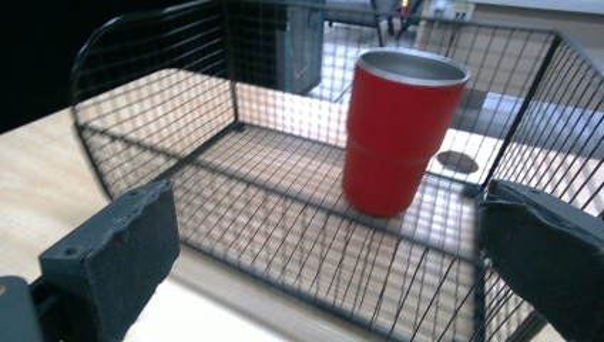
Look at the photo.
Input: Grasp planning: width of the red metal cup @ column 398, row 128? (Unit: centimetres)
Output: Something like 7.6 centimetres.
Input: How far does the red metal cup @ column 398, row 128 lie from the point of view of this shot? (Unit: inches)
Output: Estimated at 8.9 inches.
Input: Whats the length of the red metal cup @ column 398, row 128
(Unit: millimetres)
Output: Roughly 149 millimetres.
